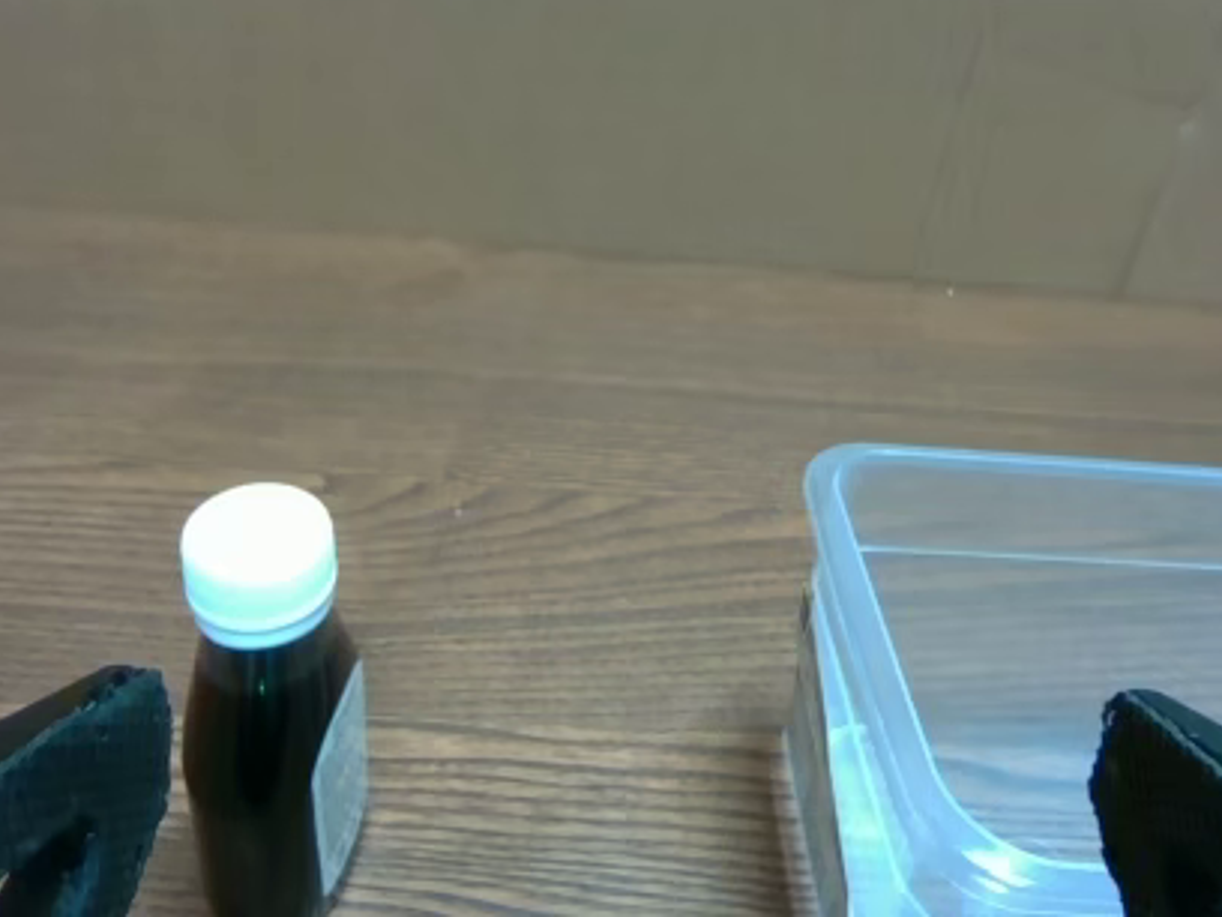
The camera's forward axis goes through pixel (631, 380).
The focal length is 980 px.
> Find the dark bottle in the camera frame (x forward, y left, z up) and report its coordinates in cm.
(19.9, 7.2, -6.5)
